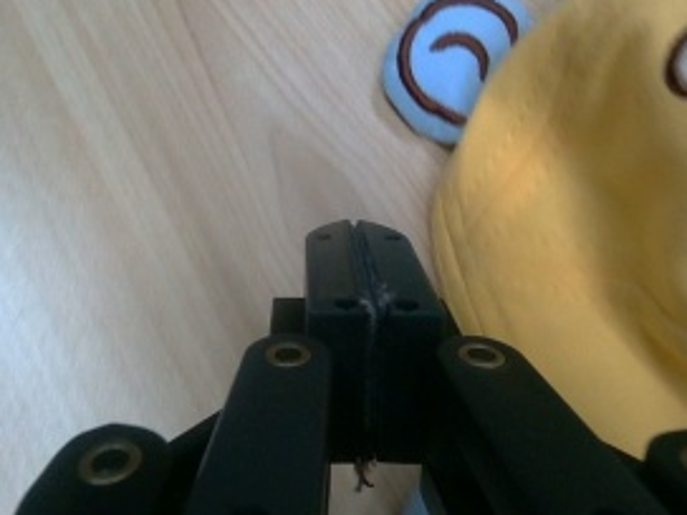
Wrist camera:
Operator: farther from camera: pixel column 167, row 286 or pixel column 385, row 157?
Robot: pixel column 385, row 157
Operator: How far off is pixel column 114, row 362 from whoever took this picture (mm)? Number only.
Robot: 124
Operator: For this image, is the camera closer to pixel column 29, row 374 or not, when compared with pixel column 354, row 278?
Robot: No.
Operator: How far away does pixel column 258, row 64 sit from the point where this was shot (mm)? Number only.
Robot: 157
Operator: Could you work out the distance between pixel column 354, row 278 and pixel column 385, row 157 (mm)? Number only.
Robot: 75
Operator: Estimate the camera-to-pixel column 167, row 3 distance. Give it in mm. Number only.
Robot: 158
